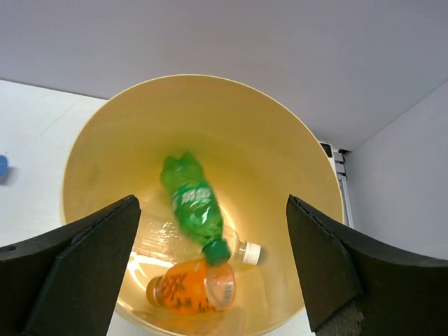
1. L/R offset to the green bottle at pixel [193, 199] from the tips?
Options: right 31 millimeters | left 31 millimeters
left 31 millimeters
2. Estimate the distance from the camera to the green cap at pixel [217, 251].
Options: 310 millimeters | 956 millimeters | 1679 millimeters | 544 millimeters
310 millimeters
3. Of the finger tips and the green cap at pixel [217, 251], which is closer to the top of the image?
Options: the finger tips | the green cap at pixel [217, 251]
the finger tips
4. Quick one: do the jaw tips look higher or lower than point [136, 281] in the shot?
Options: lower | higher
higher
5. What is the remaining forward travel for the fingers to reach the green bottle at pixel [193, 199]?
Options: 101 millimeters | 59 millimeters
101 millimeters
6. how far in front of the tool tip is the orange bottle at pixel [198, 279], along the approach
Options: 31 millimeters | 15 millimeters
15 millimeters
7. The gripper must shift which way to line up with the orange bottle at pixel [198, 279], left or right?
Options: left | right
left
